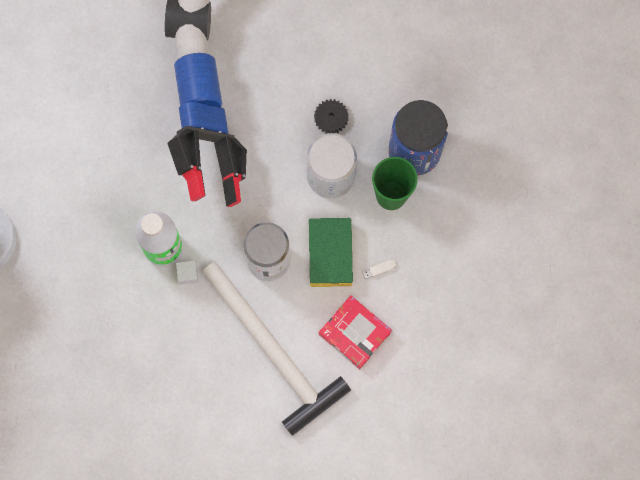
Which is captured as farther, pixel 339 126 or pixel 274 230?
pixel 339 126

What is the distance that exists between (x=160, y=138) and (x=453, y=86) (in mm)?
460

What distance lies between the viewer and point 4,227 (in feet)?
7.550

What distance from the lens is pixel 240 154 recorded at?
2.301 m

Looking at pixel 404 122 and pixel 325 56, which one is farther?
pixel 325 56

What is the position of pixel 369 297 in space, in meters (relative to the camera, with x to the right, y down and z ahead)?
(0.074, 0.087, 2.317)

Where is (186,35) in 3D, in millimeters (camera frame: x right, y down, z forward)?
(-199, -305, 2300)

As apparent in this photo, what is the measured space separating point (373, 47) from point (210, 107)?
29.2 cm

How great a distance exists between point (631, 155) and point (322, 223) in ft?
1.606

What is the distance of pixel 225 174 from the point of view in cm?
228.3

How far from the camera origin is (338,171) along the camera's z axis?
2244 millimetres

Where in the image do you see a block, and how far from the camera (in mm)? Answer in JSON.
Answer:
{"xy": [187, 272], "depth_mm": 2295}

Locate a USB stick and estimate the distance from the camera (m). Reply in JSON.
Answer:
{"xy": [379, 269], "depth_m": 2.317}

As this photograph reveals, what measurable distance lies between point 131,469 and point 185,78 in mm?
581

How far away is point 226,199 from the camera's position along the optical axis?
7.454ft

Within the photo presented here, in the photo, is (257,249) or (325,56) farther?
(325,56)

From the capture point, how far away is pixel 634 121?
2375 mm

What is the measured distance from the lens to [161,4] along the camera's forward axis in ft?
7.909

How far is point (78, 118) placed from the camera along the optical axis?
7.784 ft
